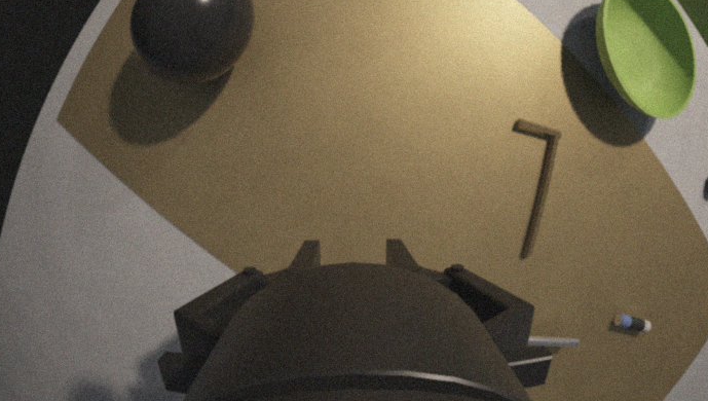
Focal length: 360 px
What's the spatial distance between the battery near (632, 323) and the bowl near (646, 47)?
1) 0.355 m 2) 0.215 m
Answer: 2)
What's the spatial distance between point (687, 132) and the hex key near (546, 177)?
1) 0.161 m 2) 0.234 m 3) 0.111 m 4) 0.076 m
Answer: 1)
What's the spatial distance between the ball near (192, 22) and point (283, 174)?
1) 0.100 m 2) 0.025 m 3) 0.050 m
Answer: 1)
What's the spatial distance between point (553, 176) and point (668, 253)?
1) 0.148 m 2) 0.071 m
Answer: 1)
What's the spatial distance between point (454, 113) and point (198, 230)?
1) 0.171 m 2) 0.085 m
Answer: 1)
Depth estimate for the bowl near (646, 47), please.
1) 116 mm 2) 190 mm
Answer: 2)
